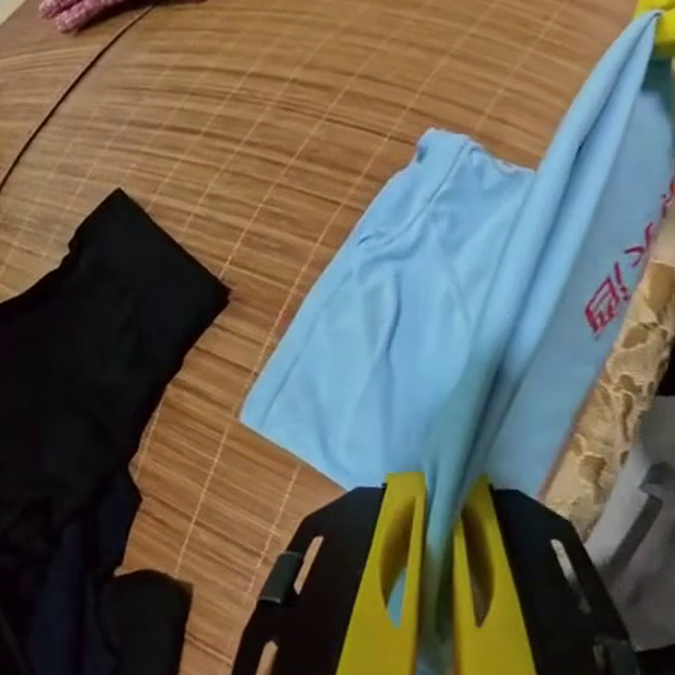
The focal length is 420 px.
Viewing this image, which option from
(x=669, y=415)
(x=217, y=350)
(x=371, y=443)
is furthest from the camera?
(x=669, y=415)

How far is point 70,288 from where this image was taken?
457 millimetres

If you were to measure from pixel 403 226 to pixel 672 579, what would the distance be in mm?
1124

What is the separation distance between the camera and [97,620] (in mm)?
336

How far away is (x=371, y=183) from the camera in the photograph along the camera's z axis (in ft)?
1.448

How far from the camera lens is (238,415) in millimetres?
402

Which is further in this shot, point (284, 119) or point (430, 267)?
point (284, 119)

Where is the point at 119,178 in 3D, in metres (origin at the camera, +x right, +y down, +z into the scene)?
(-0.274, -0.214, 0.511)

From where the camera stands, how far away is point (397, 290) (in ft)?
1.274

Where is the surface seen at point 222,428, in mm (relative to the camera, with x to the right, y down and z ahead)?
(-112, 81, 402)

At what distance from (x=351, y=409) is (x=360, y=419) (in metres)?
0.012

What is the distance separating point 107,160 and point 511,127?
1.593 ft

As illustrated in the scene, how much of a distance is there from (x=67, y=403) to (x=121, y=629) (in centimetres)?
23.8

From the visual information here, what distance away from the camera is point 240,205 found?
46.2 centimetres

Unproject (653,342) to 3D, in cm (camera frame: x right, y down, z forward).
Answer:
(31.1, -1.6, 35.8)

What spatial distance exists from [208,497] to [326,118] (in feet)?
1.382

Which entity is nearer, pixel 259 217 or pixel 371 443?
pixel 371 443

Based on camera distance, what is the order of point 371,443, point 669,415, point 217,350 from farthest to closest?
point 669,415
point 217,350
point 371,443

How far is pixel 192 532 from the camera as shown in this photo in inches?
15.01

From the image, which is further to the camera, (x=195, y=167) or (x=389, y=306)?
(x=195, y=167)

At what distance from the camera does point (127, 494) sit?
39.5 cm

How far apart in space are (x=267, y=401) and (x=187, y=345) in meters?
0.105

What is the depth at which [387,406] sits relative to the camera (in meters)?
0.357
